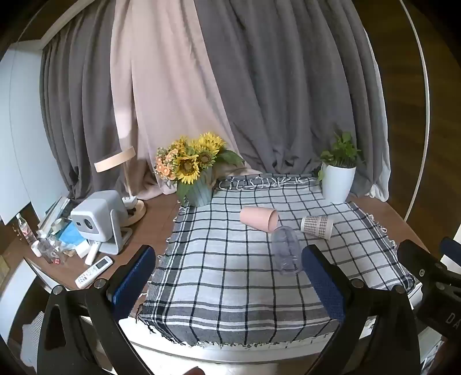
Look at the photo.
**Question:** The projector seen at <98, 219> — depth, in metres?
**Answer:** 0.417 metres.

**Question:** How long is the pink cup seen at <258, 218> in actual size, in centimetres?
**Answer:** 12.3 centimetres.

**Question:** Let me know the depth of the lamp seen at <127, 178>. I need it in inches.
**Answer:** 29.1 inches.

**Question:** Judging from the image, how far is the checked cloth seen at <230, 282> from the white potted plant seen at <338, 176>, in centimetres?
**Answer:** 50.7 centimetres.

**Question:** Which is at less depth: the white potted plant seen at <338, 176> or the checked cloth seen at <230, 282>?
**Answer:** The checked cloth.

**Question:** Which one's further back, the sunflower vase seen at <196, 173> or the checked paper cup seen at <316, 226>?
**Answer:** The sunflower vase.

